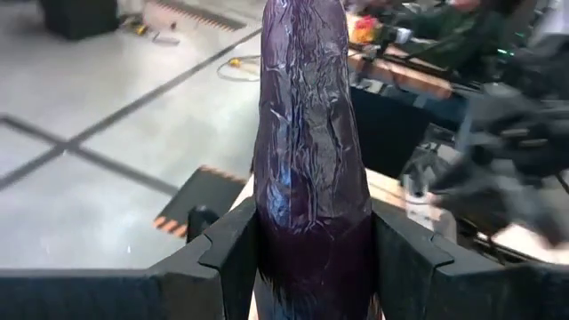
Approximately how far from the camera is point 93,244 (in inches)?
49.95

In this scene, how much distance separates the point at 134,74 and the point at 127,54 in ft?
1.258

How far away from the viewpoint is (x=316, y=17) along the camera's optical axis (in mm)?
92

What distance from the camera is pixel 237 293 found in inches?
2.90

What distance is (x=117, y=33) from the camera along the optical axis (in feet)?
9.617

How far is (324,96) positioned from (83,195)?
1.724m

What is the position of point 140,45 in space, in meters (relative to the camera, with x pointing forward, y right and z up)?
(2.834, -1.443, 1.158)

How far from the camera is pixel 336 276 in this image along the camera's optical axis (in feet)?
0.269

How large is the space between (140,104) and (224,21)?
7.387 feet

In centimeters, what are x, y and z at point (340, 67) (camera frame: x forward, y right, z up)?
(9.1, 1.7, 3.0)

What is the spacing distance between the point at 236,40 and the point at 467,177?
356.8 centimetres

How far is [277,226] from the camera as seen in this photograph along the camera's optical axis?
8.3cm

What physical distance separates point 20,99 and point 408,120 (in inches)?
94.59

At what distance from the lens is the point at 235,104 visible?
2413 millimetres

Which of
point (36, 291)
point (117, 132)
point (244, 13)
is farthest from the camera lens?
point (244, 13)

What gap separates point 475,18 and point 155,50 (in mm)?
2688

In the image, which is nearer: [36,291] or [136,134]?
[36,291]

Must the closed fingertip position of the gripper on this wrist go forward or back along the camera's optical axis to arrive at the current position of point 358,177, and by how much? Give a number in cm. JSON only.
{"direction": "back", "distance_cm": 2.4}

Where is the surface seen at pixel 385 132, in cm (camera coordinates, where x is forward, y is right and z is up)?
(149.7, 51.5, 15.9)

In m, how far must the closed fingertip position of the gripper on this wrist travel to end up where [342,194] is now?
0.029

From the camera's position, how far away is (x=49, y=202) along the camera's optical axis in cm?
137.9

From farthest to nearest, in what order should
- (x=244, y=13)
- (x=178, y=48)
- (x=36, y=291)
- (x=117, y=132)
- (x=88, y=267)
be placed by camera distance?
1. (x=244, y=13)
2. (x=178, y=48)
3. (x=117, y=132)
4. (x=88, y=267)
5. (x=36, y=291)

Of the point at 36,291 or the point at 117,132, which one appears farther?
the point at 117,132

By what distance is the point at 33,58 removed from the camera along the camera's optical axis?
88.60 inches

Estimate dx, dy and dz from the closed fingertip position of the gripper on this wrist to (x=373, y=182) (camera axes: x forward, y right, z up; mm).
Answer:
(536, 186, -26)

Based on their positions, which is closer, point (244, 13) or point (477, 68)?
point (477, 68)

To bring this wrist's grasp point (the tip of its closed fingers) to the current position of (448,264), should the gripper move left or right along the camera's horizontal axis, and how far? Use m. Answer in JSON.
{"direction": "right", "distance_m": 0.024}
